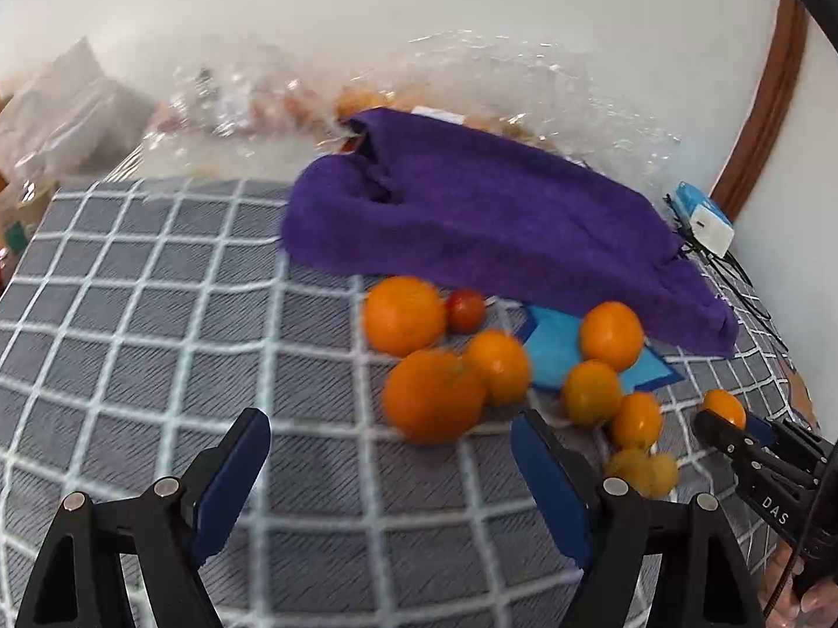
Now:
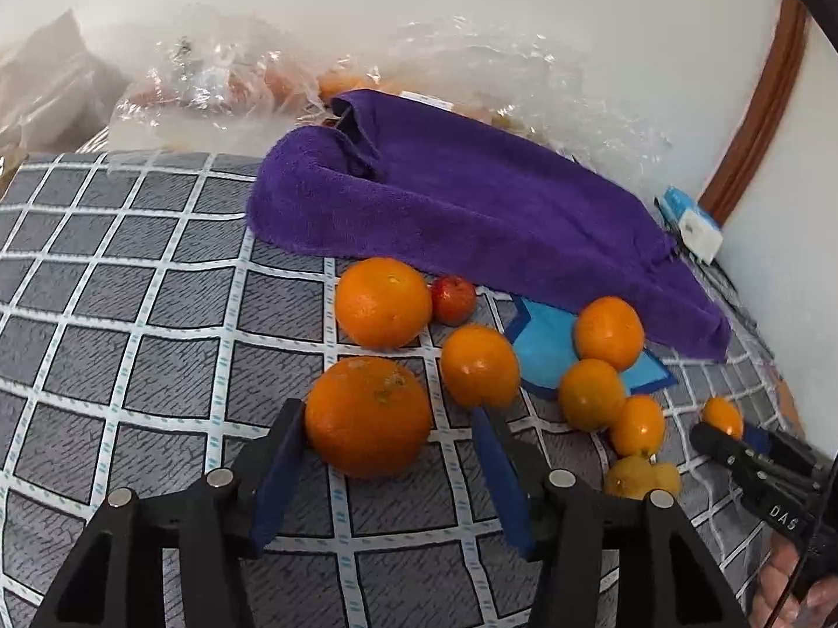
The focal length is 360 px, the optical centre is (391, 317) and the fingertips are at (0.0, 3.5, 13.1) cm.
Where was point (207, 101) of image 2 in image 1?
[231, 128]
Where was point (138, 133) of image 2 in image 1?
[167, 161]
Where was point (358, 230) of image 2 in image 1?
[379, 251]
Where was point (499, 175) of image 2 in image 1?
[510, 186]
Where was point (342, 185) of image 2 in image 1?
[364, 211]
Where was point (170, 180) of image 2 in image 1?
[204, 207]
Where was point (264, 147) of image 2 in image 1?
[288, 171]
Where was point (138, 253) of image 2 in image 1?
[181, 277]
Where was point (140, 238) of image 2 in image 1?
[182, 263]
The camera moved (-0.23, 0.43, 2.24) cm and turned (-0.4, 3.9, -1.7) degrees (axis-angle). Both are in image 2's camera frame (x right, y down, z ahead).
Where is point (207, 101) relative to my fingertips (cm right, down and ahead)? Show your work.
In image 1: (231, 128)
Lens distortion: too large to triangulate
Depth by eye ≈ 21.9 cm
Right of the camera ≈ -14.5 cm
Down from the camera ≈ -17.1 cm
Offset = (right, down, depth) - fingertips = (-14.5, -17.1, 21.9) - (0.0, 3.5, 13.1) = (-14.5, -20.6, 8.8) cm
Between the fingers? no
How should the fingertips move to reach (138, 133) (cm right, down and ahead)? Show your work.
In image 1: (167, 161)
Lens distortion: too large to triangulate
Depth by eye ≈ 18.9 cm
Right of the camera ≈ -18.6 cm
Down from the camera ≈ -13.5 cm
Offset = (right, down, depth) - fingertips = (-18.6, -13.5, 18.9) - (0.0, 3.5, 13.1) = (-18.6, -17.0, 5.8) cm
Between the fingers? no
